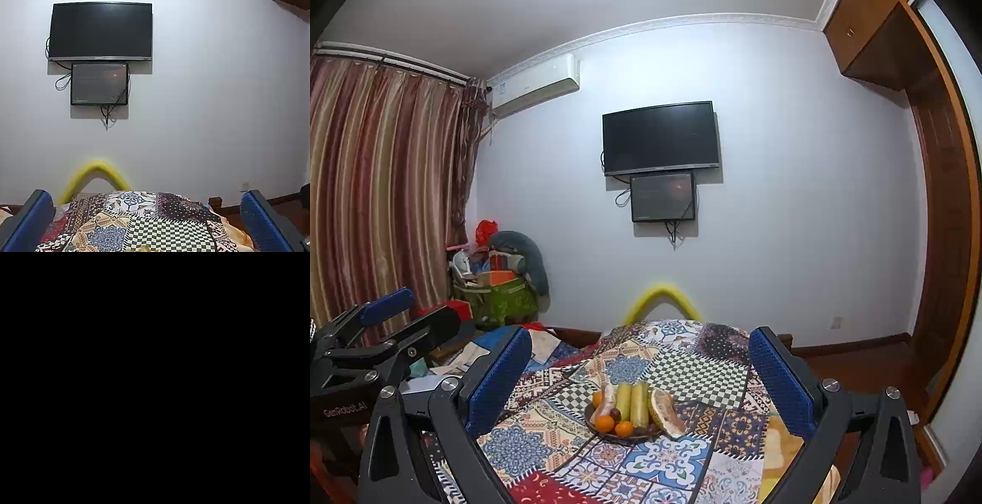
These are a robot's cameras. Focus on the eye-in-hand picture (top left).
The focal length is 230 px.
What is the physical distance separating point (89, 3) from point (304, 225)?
247.2 cm

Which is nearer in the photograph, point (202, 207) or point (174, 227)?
point (174, 227)

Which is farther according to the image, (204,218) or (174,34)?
(174,34)

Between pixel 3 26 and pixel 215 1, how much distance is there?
1709mm

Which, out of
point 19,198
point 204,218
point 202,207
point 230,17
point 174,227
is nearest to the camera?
point 174,227

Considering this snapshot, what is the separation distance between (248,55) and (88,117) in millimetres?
1373

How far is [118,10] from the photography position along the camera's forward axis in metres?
1.44

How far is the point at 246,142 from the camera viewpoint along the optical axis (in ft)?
6.00

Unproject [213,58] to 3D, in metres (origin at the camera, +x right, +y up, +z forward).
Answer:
(0.455, 0.522, 1.692)

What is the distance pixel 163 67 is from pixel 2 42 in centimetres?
125.4

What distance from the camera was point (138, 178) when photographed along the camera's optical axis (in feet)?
5.51

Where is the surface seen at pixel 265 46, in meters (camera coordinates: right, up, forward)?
(0.980, 0.701, 1.774)

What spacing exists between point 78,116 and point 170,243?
117.9 centimetres

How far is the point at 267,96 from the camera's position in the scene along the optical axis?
71.92 inches

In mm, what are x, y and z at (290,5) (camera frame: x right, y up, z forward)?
(1388, 1222, 1797)

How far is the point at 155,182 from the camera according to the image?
1.71 m

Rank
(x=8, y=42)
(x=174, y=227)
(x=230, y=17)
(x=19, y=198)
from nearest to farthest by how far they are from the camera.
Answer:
(x=174, y=227), (x=8, y=42), (x=19, y=198), (x=230, y=17)

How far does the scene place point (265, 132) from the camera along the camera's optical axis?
1860 mm

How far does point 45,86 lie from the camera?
1478mm

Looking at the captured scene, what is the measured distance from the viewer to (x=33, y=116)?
1.48 m

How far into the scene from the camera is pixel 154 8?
156.6 cm

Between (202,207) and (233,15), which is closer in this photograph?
(202,207)

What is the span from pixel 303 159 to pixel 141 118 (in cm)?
174.0
